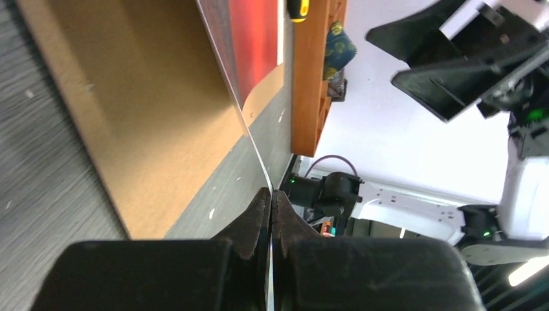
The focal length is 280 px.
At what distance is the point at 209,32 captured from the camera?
0.644ft

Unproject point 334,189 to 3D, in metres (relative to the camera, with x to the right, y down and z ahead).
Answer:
(0.117, 0.062, 0.543)

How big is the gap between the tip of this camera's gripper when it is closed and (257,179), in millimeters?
257

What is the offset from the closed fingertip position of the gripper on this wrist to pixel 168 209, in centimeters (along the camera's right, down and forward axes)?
(-7.3, 1.9, 4.8)

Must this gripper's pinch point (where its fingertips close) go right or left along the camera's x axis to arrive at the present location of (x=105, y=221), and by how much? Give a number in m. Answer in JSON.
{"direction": "left", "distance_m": 0.089}

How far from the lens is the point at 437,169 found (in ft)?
2.660

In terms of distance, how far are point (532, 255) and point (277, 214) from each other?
1.828 ft

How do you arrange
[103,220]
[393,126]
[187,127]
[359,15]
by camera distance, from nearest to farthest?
[103,220], [187,127], [359,15], [393,126]

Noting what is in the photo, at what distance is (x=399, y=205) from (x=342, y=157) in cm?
38.3

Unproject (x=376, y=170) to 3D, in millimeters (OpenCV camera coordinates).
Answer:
(323, 42, 884)

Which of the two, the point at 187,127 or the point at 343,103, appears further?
the point at 343,103

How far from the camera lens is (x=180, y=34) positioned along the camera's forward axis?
170 mm

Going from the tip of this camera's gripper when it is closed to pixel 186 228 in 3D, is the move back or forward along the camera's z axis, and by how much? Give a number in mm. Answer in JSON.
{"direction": "forward", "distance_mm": 87}

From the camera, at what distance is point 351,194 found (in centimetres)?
53.4

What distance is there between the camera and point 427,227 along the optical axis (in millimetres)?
506

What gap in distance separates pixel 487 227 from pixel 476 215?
0.027m

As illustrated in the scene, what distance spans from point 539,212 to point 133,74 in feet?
1.833

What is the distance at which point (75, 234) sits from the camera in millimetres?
134

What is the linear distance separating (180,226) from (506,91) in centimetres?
37.2

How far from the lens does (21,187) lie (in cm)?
10.7

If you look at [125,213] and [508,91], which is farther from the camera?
[508,91]

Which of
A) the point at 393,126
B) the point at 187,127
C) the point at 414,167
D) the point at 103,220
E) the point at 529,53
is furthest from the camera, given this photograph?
the point at 414,167

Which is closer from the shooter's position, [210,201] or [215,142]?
[215,142]

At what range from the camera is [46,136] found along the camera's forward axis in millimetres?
112

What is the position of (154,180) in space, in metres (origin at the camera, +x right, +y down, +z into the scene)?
(-0.075, 0.014, 0.175)

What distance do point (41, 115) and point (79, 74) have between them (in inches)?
0.85

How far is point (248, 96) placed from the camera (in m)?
0.297
